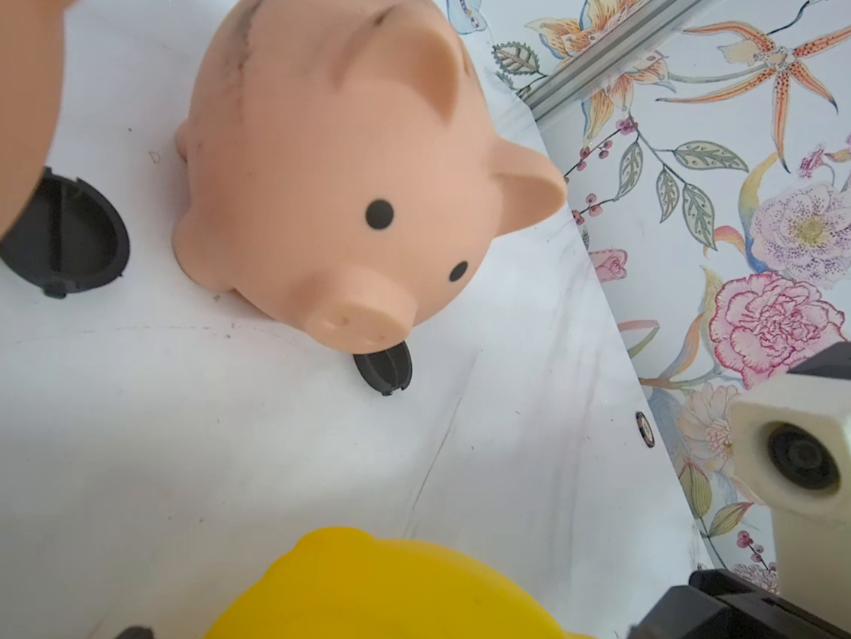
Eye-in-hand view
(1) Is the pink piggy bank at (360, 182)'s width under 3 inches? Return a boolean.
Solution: False
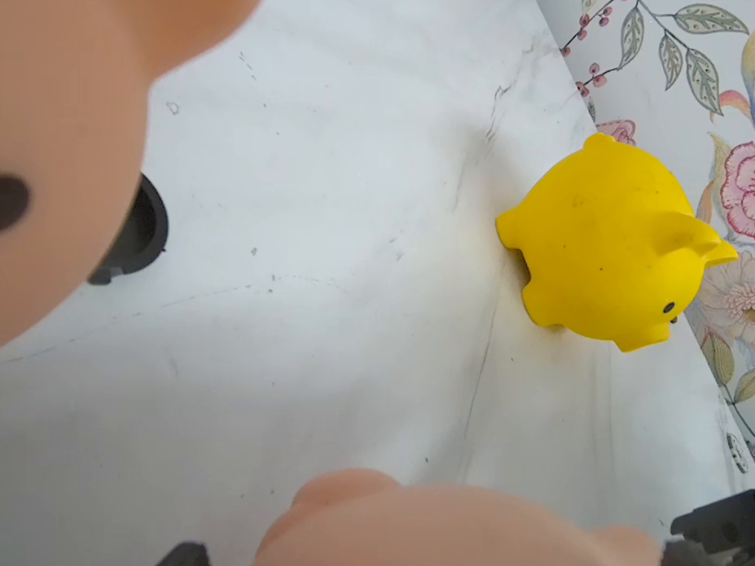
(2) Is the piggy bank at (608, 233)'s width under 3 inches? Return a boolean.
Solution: False
